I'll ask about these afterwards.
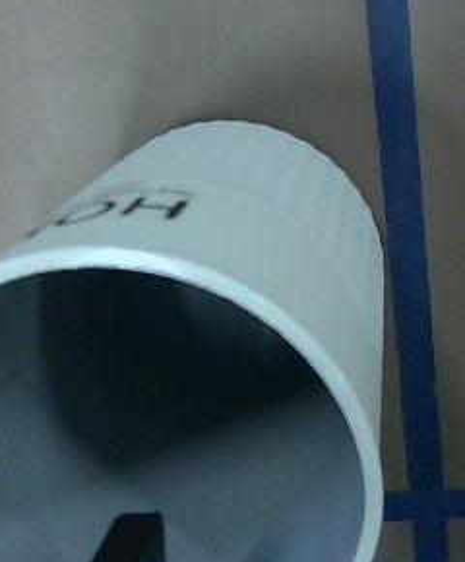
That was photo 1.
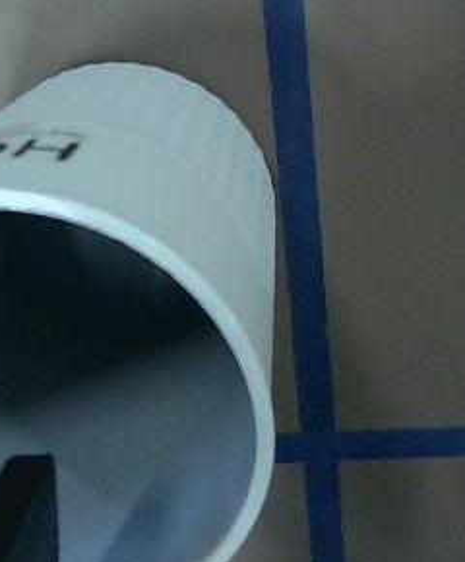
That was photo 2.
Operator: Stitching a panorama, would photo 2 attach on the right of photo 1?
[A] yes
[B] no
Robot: [A]
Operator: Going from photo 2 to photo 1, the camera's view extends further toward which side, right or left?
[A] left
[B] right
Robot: [A]
